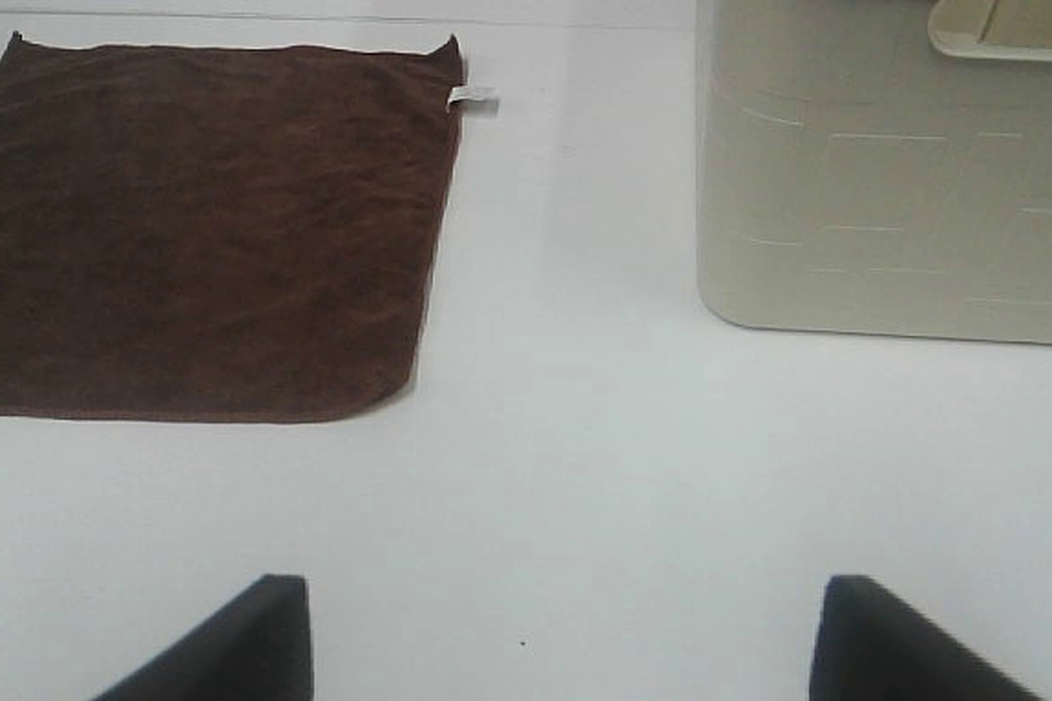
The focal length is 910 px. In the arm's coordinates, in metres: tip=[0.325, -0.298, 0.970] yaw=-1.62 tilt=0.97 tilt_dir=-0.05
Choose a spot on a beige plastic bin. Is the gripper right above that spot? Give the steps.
Beige plastic bin: at (910, 203)
Where the gripper would land: below the image
Offset right in the image ≈ 0.139 m
Offset up in the image ≈ 0.222 m
Image right, in the arm's axes = (cos(yaw), sin(yaw)) = (cos(-1.62), sin(-1.62)) = (-0.049, -0.999)
Image up, in the arm's axes = (-sin(yaw), cos(yaw)) = (0.999, -0.049)
Move = offset right × image right + offset up × image up = 0.139 × (-0.049, -0.999) + 0.222 × (0.999, -0.049) = (0.215, -0.150) m
New position = tip + move = (0.325, -0.298) + (0.215, -0.150) = (0.540, -0.448) m
Distance to move = √(0.215² + (-0.150)²) = 0.262 m
Lined up (within 0.02 m)? 0.262 ≥ 0.02, so no
